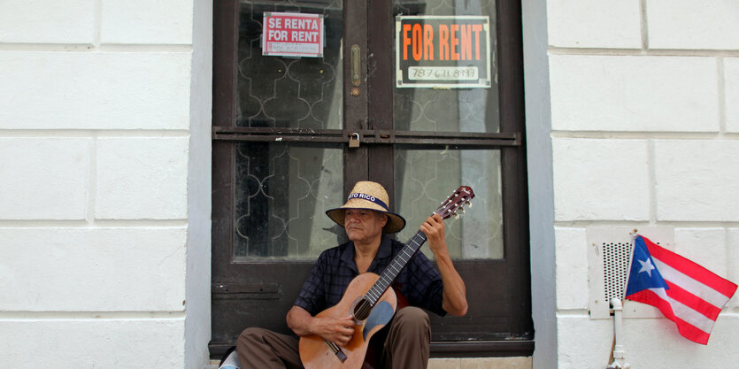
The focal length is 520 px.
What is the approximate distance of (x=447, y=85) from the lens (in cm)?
345

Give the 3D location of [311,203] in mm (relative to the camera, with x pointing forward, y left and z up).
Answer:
(3320, 369, -118)

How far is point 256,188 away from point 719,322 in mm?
2768

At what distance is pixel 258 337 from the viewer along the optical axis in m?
2.71

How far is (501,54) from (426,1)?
2.02ft

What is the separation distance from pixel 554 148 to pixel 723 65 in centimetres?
111

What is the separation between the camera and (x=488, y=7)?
351cm

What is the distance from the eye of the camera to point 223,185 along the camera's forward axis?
325 centimetres

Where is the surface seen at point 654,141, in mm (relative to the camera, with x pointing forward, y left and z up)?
(2980, -1618, 246)

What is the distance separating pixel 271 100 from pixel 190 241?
1.04m

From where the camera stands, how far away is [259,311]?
3.20 metres

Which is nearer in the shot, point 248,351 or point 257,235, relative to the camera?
point 248,351

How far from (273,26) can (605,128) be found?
2.13 meters

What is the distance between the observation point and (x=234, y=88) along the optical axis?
3.32 meters

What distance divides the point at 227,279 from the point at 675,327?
2587 mm

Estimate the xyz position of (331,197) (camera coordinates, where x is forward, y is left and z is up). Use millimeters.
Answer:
(3328, 241, -84)

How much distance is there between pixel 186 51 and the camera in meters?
2.91

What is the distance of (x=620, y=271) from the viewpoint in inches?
115

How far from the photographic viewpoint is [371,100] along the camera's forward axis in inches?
133

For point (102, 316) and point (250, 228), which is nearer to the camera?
point (102, 316)

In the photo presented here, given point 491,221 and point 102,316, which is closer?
point 102,316
